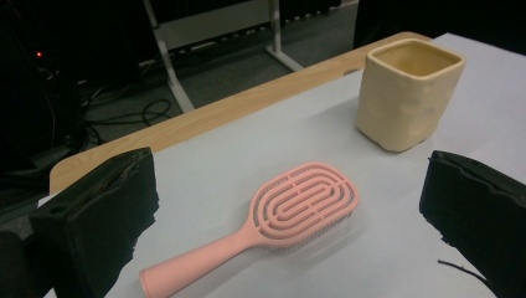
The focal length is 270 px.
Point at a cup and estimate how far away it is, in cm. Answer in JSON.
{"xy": [393, 72], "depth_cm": 28.3}
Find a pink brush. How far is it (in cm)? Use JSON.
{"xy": [309, 196], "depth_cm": 27.5}
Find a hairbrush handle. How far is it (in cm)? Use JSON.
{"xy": [165, 277], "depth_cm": 22.5}
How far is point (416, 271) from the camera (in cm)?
24.2
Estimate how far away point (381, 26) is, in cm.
121.3
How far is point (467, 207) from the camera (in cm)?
7.4
